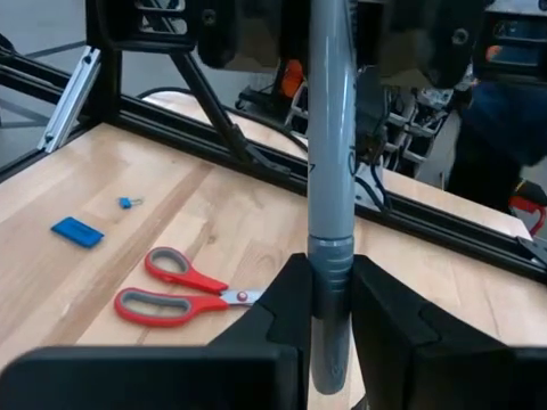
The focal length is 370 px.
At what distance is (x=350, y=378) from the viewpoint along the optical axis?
33.6 centimetres

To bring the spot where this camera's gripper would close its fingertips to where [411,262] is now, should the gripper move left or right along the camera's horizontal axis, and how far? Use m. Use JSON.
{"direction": "right", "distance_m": 0.174}

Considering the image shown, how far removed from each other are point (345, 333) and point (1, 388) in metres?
0.084

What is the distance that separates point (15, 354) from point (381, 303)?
1.035 feet

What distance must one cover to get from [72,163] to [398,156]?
193.8cm

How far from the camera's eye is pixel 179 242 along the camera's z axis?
41.6 centimetres

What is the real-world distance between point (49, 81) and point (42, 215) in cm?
29.8

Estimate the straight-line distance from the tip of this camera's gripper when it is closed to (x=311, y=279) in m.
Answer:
0.018

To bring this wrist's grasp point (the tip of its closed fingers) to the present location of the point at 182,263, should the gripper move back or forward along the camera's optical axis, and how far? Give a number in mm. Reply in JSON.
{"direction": "forward", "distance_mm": 278}

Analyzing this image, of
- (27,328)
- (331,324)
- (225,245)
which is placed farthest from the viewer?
(225,245)

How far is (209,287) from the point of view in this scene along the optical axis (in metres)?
0.368

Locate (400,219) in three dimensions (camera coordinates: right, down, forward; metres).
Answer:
(0.188, 0.021, 0.536)

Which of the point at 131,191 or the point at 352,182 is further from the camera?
the point at 131,191

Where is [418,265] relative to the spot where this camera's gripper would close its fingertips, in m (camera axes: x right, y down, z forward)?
(0.182, 0.064, 0.382)

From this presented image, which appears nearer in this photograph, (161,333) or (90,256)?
(161,333)

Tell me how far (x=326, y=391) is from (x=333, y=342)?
19 mm

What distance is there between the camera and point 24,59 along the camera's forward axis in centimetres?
60.3

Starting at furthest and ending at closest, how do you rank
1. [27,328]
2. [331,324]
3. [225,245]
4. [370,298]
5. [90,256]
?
[225,245], [90,256], [27,328], [331,324], [370,298]

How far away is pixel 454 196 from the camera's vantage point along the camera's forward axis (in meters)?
0.665

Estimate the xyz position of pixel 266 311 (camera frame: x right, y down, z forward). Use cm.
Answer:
(-0.1, 2.0, 7.0)

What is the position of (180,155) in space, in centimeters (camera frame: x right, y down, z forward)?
(-13.6, -7.3, 54.9)

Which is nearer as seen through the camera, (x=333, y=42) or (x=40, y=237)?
(x=333, y=42)

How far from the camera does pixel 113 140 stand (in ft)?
1.749

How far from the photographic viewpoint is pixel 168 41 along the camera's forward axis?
150mm

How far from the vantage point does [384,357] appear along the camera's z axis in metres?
0.070

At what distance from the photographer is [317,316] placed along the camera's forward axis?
10.2 centimetres

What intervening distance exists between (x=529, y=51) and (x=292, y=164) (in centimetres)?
44.8
